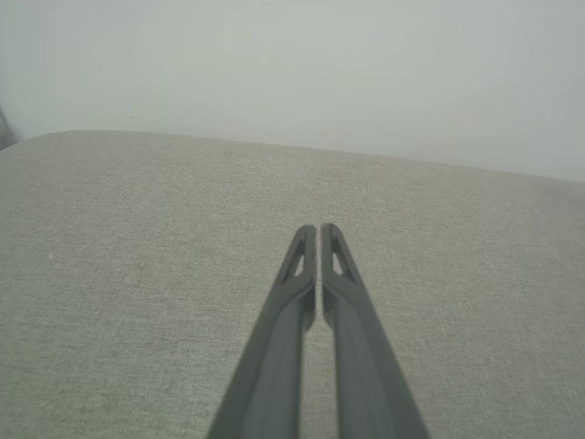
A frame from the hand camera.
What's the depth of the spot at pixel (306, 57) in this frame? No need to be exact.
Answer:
57 cm
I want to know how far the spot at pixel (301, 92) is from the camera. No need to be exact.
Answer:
61 cm
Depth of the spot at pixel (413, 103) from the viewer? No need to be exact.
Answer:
59 cm
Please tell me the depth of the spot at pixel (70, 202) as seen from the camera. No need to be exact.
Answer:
32 cm
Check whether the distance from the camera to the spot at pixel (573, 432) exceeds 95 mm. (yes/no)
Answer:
yes
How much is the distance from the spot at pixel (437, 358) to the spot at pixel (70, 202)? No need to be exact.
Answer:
34 cm
